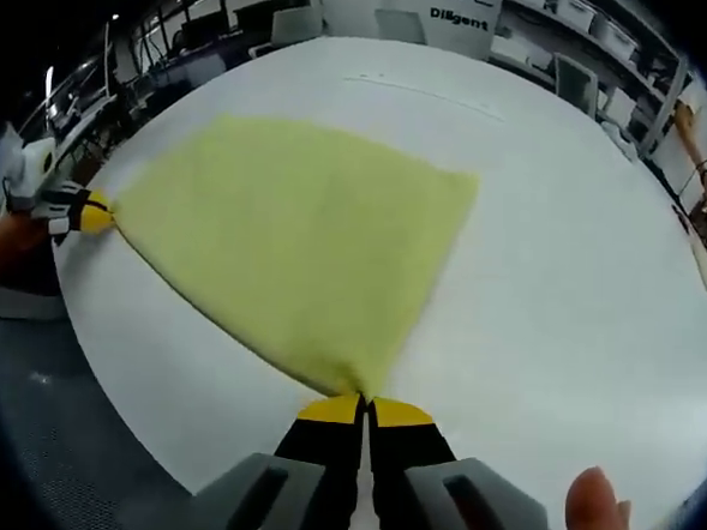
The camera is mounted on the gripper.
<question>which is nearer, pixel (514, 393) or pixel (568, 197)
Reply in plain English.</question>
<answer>Pixel (514, 393), by the look of it.</answer>
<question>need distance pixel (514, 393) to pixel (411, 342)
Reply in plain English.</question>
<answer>I get 8 centimeters.</answer>
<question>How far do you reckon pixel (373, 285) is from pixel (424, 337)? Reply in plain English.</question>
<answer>Close to 4 centimeters.</answer>
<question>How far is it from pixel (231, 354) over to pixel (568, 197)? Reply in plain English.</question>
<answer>Around 38 centimeters, point to point.</answer>
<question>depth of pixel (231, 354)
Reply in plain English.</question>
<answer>Its depth is about 14 centimeters.</answer>
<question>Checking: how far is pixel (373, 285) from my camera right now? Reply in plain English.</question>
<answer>That's 16 centimeters.</answer>
